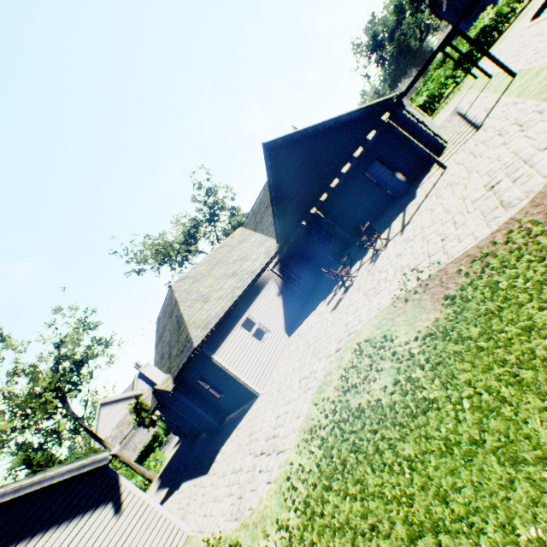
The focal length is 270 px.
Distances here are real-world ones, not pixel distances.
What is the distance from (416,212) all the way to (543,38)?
30.3 ft

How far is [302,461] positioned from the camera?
5.63m

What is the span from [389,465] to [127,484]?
27.4ft

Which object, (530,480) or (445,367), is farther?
(445,367)

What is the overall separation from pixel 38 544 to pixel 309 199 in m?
17.2

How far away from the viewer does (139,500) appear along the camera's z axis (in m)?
8.13

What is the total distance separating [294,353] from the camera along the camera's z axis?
1162 centimetres

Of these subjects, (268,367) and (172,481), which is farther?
(172,481)

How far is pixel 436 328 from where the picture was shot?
15.4ft

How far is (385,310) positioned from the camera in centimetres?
696

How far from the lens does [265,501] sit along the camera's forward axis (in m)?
5.83

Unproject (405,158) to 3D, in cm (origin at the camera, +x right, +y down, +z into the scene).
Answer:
(663, -577, 1373)

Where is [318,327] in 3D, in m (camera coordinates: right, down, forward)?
(1.82, 2.21, 11.12)

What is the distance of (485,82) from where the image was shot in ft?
49.9

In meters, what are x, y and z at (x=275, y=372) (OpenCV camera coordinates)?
(0.10, 4.41, 12.21)

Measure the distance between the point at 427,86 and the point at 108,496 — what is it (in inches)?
2062

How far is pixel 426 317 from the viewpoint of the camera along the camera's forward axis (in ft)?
17.3

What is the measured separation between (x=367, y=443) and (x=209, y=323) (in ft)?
31.4

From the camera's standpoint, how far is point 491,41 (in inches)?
918

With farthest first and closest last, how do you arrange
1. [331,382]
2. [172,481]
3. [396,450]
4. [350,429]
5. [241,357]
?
[172,481]
[241,357]
[331,382]
[350,429]
[396,450]

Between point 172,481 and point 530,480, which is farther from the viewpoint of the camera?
point 172,481

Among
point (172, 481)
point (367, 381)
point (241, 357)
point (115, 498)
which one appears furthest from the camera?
point (172, 481)

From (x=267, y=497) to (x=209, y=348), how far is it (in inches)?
272
